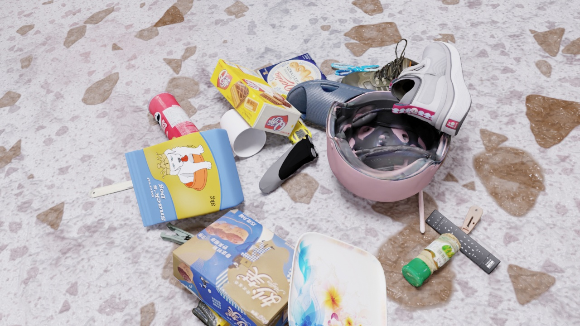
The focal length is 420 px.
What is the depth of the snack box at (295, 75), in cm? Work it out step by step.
Opposite edges: (257, 70), (326, 78)
Actual span parallel to the image plane ≈ 17.2 cm
Apparent span = sqrt((326 - 257)^2 + (78 - 70)^2) = 69 px
Depth = focal length * actual span / apparent span = 420 * 17.2 / 69 = 104.7 cm
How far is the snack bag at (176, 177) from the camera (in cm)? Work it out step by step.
Opposite edges: (134, 190), (235, 163)
Actual span parallel to the image plane ≈ 20.6 cm
Apparent span = sqrt((235 - 134)^2 + (190 - 163)^2) = 105 px
Depth = focal length * actual span / apparent span = 420 * 20.6 / 105 = 82.4 cm
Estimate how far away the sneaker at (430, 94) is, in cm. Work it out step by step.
Opposite edges: (442, 41), (442, 132)
Actual span parallel to the image plane ≈ 17.2 cm
Apparent span = 132 - 41 = 91 px
Depth = focal length * actual span / apparent span = 420 * 17.2 / 91 = 79.4 cm
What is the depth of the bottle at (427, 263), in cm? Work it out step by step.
Opposite edges: (407, 281), (455, 236)
Actual span parallel to the image plane ≈ 11.5 cm
Apparent span = sqrt((455 - 407)^2 + (281 - 236)^2) = 66 px
Depth = focal length * actual span / apparent span = 420 * 11.5 / 66 = 73.2 cm
